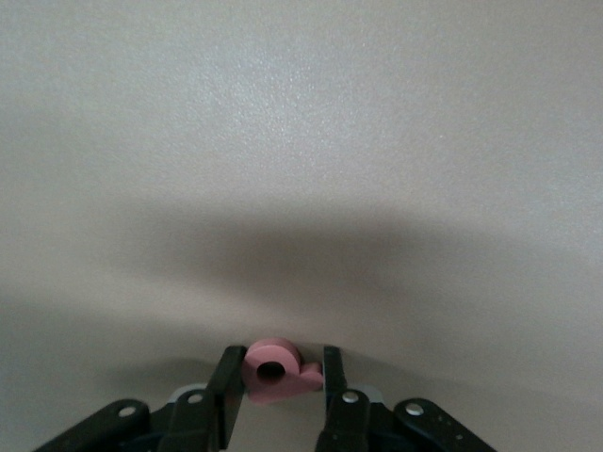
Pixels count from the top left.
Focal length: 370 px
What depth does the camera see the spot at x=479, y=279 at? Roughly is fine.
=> 149 mm
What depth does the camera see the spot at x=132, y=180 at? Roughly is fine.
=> 144 mm
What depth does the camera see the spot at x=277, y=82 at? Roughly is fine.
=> 138 mm
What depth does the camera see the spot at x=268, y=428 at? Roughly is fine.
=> 159 mm
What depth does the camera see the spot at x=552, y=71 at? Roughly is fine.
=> 136 mm
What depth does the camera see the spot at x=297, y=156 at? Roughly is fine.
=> 142 mm
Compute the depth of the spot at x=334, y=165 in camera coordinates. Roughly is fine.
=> 143 mm
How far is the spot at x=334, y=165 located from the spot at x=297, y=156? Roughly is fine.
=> 15 mm
